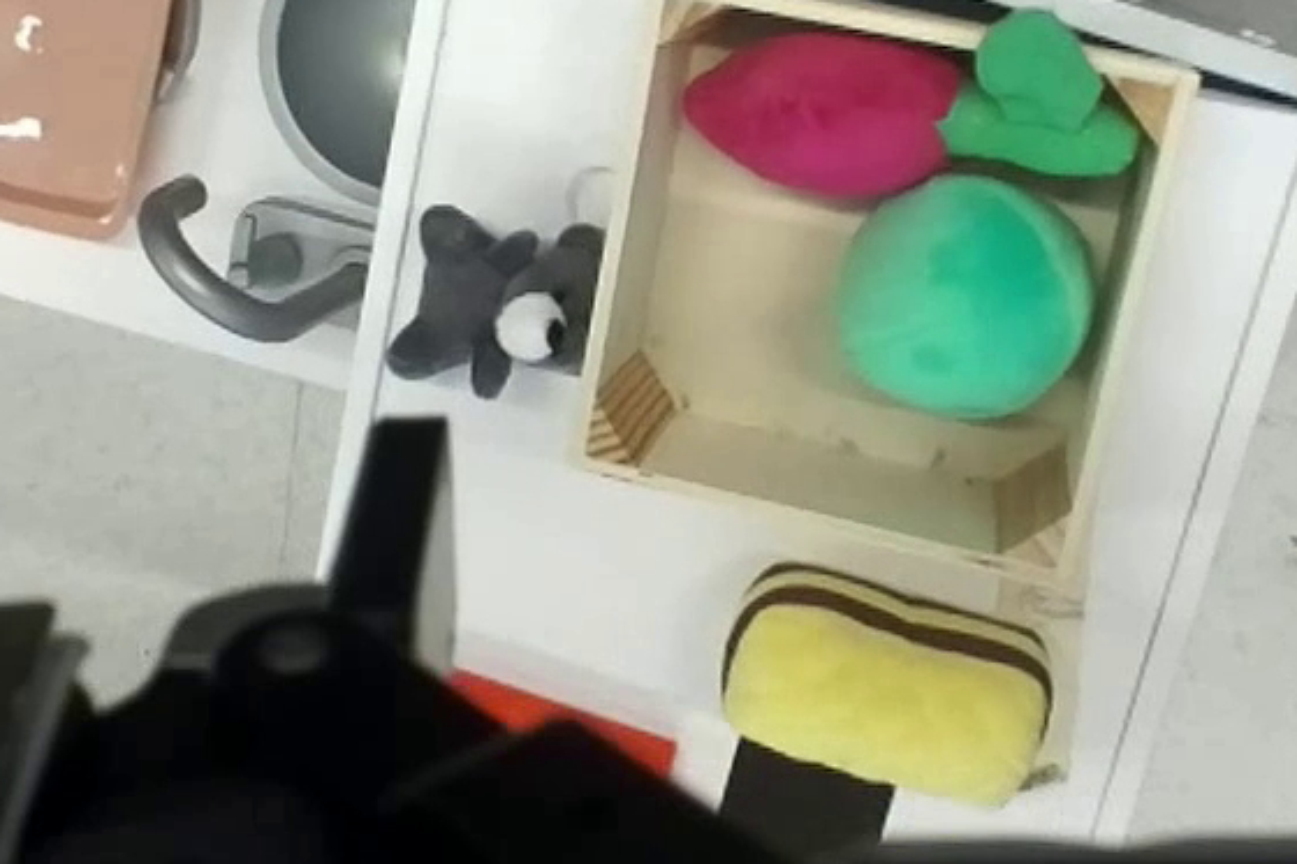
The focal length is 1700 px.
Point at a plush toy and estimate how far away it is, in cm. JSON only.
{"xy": [883, 698], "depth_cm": 45.7}
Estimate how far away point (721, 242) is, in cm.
49.2
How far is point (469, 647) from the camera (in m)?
0.539
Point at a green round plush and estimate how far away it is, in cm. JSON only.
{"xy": [964, 297], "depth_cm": 41.4}
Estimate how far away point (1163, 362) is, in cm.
46.6
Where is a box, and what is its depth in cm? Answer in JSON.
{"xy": [735, 334], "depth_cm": 49.7}
